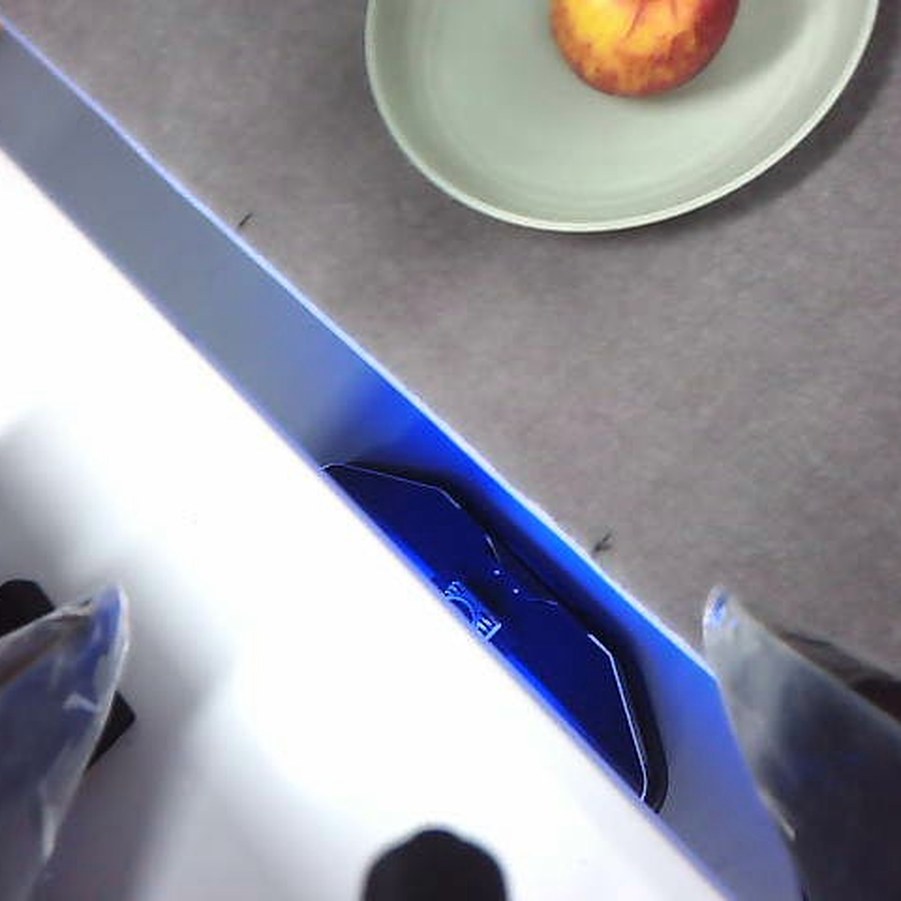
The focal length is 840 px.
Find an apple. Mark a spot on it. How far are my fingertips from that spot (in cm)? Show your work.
Where the fingertips would meet: pixel (421, 611), depth: about 13.4 cm
Apple: pixel (635, 47), depth: about 30.2 cm
Forward = object depth - fingertip depth = 30.2 - 13.4 = 16.8 cm
Right of the fingertips: about 7.6 cm
Down from the fingertips: about -16.8 cm
Total distance = sqrt(forward^2 + right^2 + down^2) = sqrt(16.8^2 + 7.6^2 + (-16.8)^2) = 24.9 cm
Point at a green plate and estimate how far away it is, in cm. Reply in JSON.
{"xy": [479, 98], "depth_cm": 37.0}
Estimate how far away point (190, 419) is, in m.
0.381
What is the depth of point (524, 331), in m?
0.346
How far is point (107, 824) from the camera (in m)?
0.357
